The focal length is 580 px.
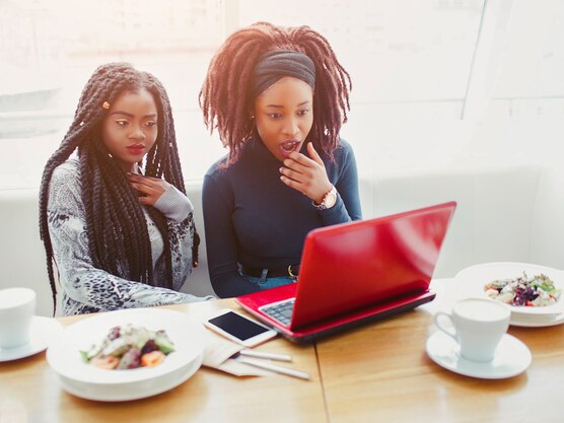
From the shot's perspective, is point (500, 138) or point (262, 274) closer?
point (262, 274)

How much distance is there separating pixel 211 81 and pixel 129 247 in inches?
19.8

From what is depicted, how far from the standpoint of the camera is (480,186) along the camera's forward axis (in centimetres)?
204

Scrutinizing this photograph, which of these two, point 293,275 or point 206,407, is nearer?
point 206,407

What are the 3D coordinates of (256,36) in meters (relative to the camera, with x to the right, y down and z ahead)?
(-0.07, -0.47, 1.55)

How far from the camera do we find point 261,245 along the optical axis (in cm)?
162

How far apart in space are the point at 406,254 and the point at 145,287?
26.8 inches

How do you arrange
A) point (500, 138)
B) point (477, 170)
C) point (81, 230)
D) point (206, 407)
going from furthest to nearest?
point (500, 138), point (477, 170), point (81, 230), point (206, 407)

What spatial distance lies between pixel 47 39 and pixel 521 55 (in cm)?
232

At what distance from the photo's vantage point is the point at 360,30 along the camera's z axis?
9.30 feet

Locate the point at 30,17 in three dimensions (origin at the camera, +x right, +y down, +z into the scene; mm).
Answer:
(-1052, -812, 2415)

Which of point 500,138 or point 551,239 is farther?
point 500,138

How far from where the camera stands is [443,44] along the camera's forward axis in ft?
9.81

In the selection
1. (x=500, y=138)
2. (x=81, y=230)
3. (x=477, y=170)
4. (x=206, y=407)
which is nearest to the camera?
(x=206, y=407)

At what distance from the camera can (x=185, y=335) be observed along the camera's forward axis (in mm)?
967

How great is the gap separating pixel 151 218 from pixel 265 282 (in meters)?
0.36

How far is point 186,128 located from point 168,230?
1220 mm

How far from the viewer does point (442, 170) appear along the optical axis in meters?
2.01

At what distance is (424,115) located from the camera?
3.22 metres

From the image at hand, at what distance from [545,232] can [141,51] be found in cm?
184

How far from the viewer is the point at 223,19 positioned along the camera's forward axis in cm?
250

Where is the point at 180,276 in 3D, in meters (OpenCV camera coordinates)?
(-0.29, 0.18, 1.64)

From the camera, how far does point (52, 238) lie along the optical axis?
4.55 ft
